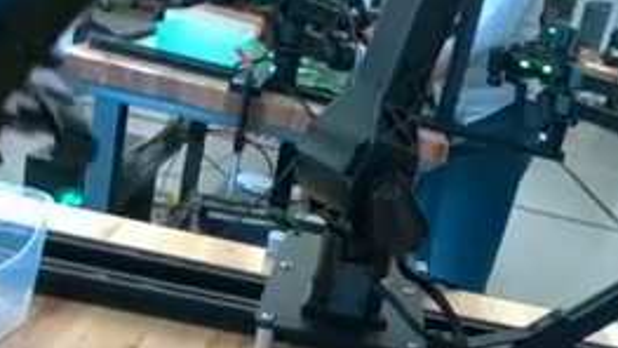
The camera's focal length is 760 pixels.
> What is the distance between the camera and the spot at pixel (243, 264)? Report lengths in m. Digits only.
0.684
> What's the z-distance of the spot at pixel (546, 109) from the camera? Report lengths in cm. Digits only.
171.6
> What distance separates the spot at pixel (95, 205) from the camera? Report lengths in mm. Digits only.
1694
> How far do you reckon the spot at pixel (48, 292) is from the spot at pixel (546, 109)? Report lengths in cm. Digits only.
136.5
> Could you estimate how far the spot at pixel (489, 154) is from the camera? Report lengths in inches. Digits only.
68.7
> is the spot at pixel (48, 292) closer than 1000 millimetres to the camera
yes
